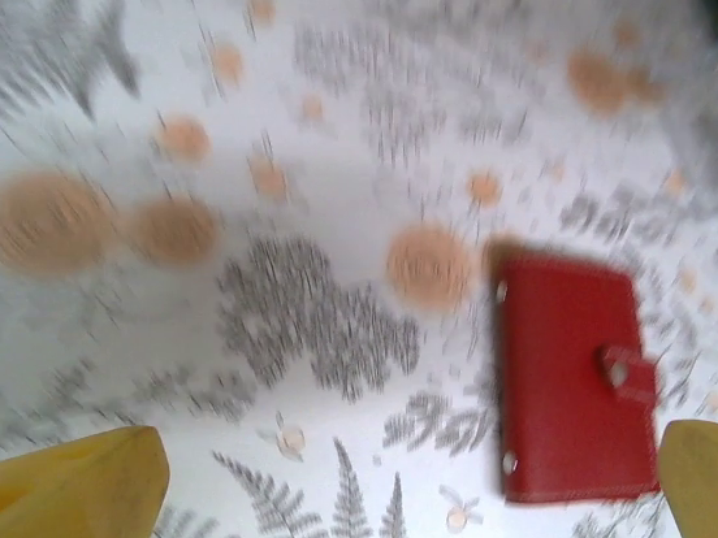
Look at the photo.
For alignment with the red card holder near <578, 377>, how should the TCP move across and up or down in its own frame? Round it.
right 7 centimeters; down 7 centimeters
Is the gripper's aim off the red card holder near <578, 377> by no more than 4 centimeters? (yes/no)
no
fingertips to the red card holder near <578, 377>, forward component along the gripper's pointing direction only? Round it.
11 centimeters
